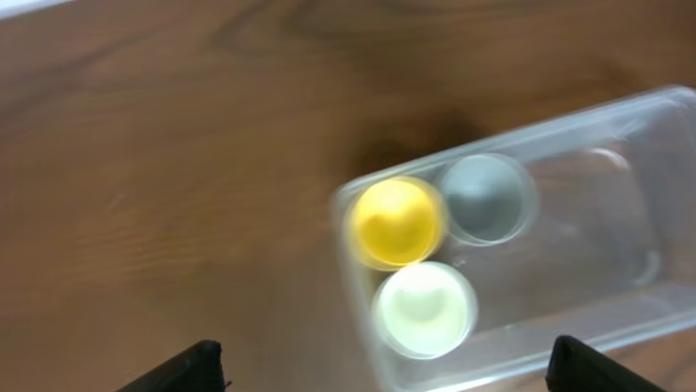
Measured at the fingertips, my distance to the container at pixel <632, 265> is 16.2 inches.
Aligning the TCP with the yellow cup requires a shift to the right.
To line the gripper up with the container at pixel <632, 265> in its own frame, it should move 10.5 inches to the right and 5.9 inches down.
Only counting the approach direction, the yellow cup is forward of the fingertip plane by 9.8 inches.
